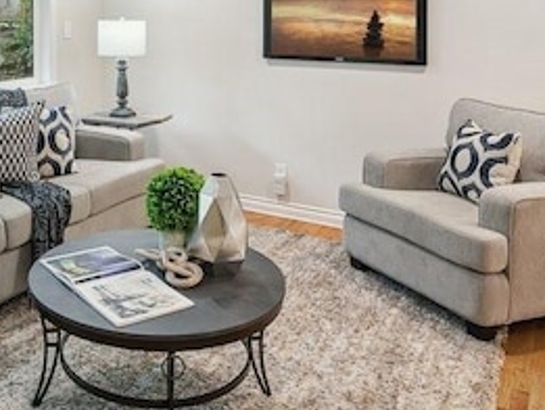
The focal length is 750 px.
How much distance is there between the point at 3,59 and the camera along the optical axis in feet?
16.3

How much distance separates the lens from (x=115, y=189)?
4202mm

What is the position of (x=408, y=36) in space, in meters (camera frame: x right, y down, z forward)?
(0.81, -1.03, 4.86)

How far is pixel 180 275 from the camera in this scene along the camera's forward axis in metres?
2.58

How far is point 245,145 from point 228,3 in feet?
3.32

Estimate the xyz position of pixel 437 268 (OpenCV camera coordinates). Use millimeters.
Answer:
(737, 294, 3665)

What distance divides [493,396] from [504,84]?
2.23m

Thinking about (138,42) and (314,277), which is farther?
(138,42)

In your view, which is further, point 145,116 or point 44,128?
point 145,116

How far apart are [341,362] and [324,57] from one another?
2.51 metres

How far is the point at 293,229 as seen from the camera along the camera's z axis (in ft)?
17.0

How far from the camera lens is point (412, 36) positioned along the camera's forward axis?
15.9 feet

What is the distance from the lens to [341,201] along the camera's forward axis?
14.1 ft

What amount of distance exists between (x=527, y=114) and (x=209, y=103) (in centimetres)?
224

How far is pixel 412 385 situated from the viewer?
3.05m

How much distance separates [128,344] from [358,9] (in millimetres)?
3378

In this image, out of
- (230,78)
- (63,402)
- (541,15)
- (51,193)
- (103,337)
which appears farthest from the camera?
(230,78)

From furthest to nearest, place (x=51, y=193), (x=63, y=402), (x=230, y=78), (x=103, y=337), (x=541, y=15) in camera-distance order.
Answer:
(x=230, y=78) → (x=541, y=15) → (x=51, y=193) → (x=63, y=402) → (x=103, y=337)

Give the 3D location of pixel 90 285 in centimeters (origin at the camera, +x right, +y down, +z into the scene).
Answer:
(-62, 27, 249)

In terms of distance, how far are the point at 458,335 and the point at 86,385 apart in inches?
71.1

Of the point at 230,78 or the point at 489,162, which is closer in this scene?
the point at 489,162

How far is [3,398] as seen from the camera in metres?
2.65

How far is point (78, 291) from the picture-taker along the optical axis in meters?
2.44
